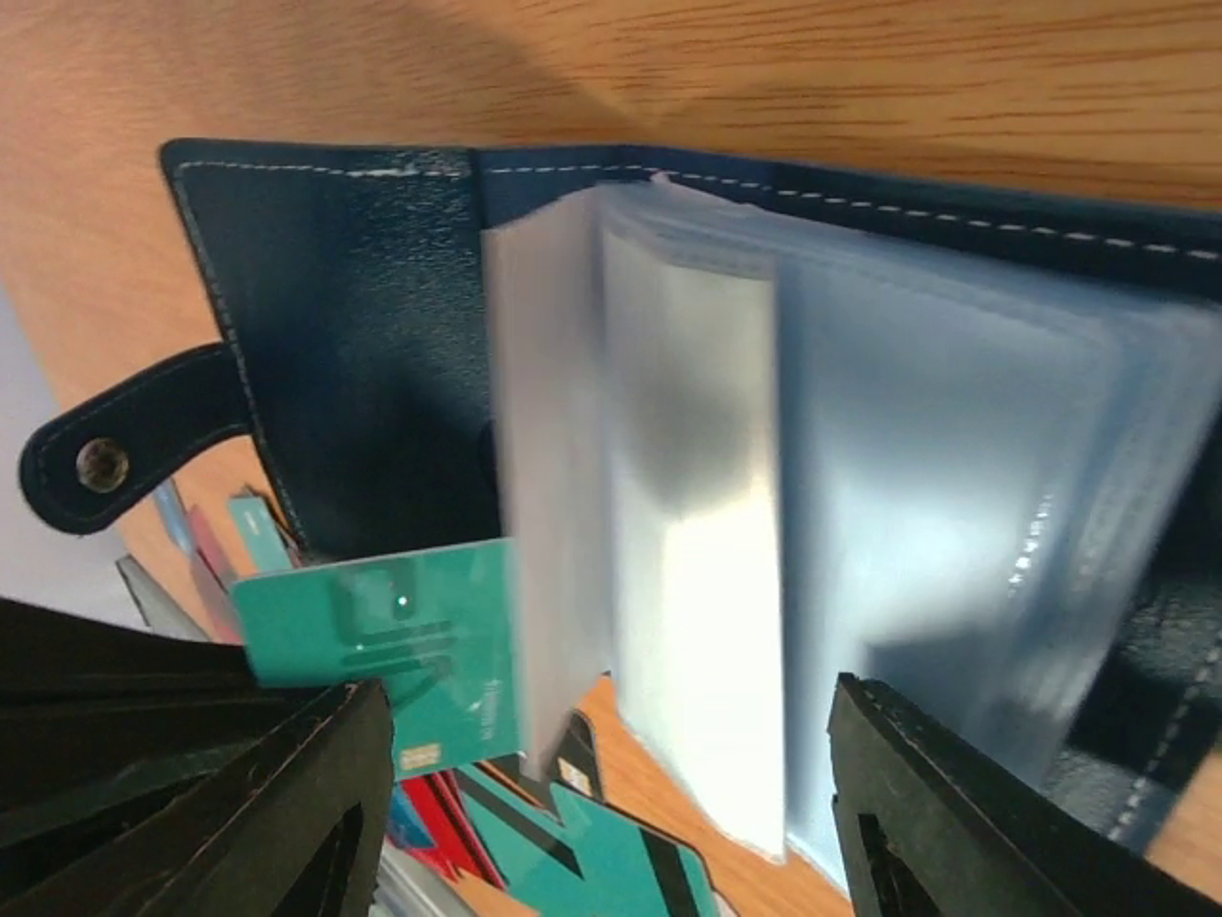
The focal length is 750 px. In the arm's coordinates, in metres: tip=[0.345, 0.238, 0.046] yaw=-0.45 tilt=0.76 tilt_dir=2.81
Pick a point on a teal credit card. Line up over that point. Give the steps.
Teal credit card: at (392, 640)
Going straight down, the gripper lands at: (689, 652)
Offset right in the picture ≈ -0.046 m
Offset up in the picture ≈ -0.015 m
Picture right, in the arm's axes = (cos(yaw), sin(yaw)) = (cos(-0.45), sin(-0.45)) = (0.900, -0.435)
Picture up, in the arm's axes = (-sin(yaw), cos(yaw)) = (0.435, 0.900)
Move = offset right * picture right + offset up * picture up = -0.046 * (0.900, -0.435) + (-0.015) * (0.435, 0.900) = (-0.048, 0.007) m
Target = tip + move = (0.345, 0.238) + (-0.048, 0.007) = (0.297, 0.245) m
Distance to move = sqrt((-0.048)^2 + 0.007^2) = 0.049 m
Lined up already (within 0.02 m)? 0.049 >= 0.02, so no
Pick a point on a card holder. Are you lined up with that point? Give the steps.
Card holder: at (363, 323)
Going straight down, the gripper lands at: (689, 652)
Offset right in the picture ≈ -0.059 m
Offset up in the picture ≈ 0.036 m
Picture right, in the arm's axes = (cos(yaw), sin(yaw)) = (cos(-0.45), sin(-0.45)) = (0.900, -0.435)
Picture up, in the arm's axes = (-sin(yaw), cos(yaw)) = (0.435, 0.900)
Move = offset right * picture right + offset up * picture up = -0.059 * (0.900, -0.435) + 0.036 * (0.435, 0.900) = (-0.037, 0.058) m
Target = tip + move = (0.345, 0.238) + (-0.037, 0.058) = (0.308, 0.296) m
Distance to move = sqrt((-0.037)^2 + 0.058^2) = 0.069 m
Lined up (within 0.02 m)? 0.069 >= 0.02, so no
